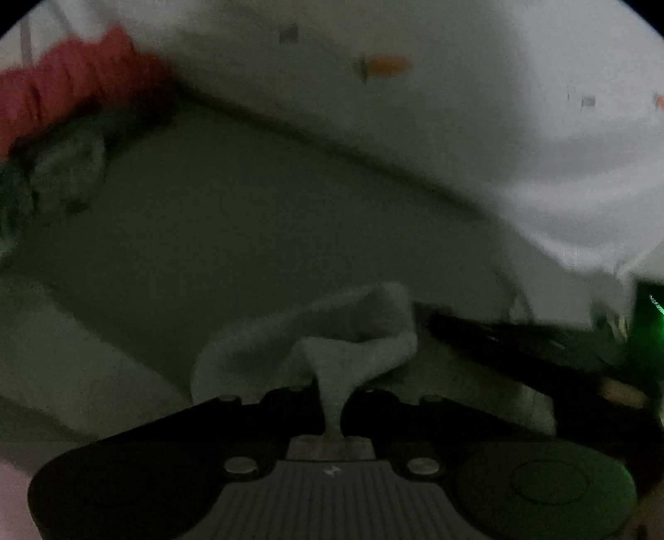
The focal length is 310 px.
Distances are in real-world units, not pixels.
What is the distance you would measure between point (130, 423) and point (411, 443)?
0.201 meters

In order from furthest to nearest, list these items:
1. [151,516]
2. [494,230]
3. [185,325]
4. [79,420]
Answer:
[494,230] > [185,325] > [79,420] > [151,516]

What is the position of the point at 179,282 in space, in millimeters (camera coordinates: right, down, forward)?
(-131, -14, 249)

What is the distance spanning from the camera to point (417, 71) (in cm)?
28.5

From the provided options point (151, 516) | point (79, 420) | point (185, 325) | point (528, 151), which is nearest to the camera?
point (151, 516)

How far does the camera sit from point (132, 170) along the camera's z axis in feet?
0.927

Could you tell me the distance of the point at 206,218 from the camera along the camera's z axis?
0.951 feet

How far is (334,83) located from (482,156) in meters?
0.229

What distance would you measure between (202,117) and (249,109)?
0.075m

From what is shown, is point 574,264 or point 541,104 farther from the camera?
point 574,264

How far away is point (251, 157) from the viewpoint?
1.174 feet

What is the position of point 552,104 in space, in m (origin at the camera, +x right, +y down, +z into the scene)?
(0.291, -0.255, 0.270)

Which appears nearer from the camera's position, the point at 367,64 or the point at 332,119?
the point at 367,64

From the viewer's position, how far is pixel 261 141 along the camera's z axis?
0.382m

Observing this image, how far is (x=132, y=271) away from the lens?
23.4 cm

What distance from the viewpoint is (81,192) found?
246mm

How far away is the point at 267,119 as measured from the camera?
369 mm

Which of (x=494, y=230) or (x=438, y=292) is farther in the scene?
(x=494, y=230)

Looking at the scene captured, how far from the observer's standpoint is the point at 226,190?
0.316m

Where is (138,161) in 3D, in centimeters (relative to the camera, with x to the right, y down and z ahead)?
(-22.7, -16.1, 29.1)

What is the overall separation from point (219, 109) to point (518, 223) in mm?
530

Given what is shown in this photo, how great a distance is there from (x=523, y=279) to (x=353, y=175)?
338 mm

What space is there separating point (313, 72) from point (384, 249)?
237 mm
